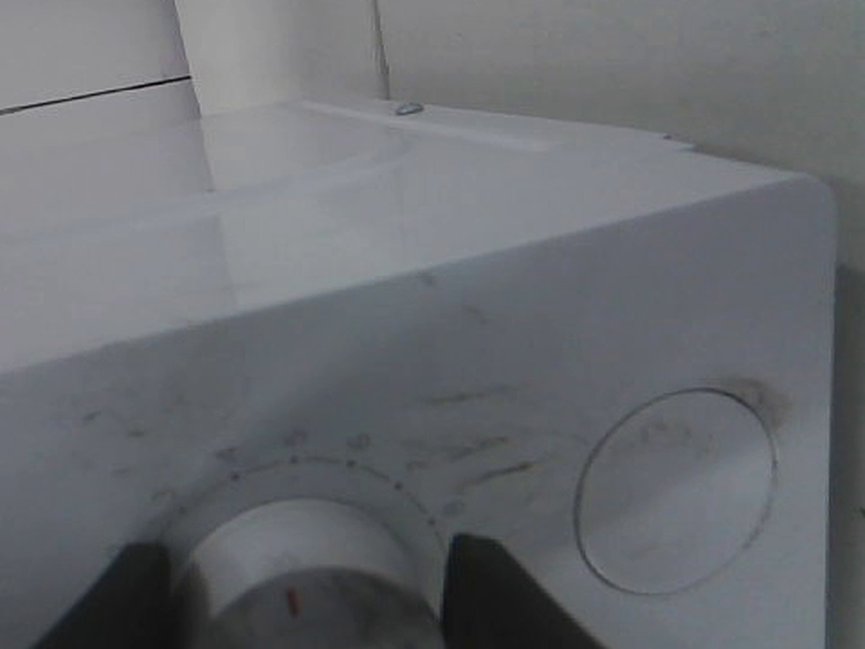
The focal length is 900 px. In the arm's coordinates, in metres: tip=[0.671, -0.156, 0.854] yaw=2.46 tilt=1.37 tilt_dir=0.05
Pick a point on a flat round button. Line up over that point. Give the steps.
Flat round button: pixel (673, 493)
Where the gripper would land: (303, 603)
Error right in the picture ≈ -0.005 m (measured in the arm's xy plane; from this camera angle, the point appears right of the landing spot)
Error up in the picture ≈ -0.016 m (measured in the arm's xy plane; from this camera angle, the point appears above the landing spot)
Picture right, in the arm's axes = (cos(yaw), sin(yaw)) = (cos(2.46), sin(2.46)) = (-0.777, 0.630)
Picture up, in the arm's axes = (-sin(yaw), cos(yaw)) = (-0.630, -0.777)
Move = error right × picture right + error up × picture up = -0.005 × (-0.777, 0.630) + (-0.016) × (-0.630, -0.777) = (0.014, 0.009) m
Target = tip + move = (0.671, -0.156) + (0.014, 0.009) = (0.685, -0.147) m
Distance to move = √(0.014² + 0.009²) = 0.017 m
Lined up to begin with (within 0.02 m)? 0.017 < 0.02, so yes
